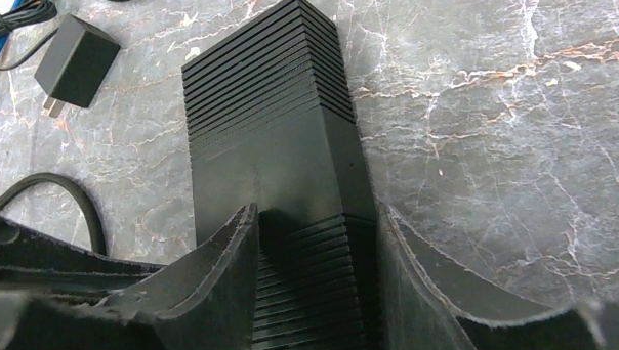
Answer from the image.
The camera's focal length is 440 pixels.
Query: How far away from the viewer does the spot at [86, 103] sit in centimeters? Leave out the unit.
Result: 29.6
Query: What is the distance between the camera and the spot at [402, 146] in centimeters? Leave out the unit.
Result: 15.8
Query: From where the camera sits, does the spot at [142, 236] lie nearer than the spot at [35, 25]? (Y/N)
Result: Y.
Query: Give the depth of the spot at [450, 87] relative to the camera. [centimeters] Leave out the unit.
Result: 15.2
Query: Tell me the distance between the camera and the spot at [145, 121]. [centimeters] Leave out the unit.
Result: 25.5
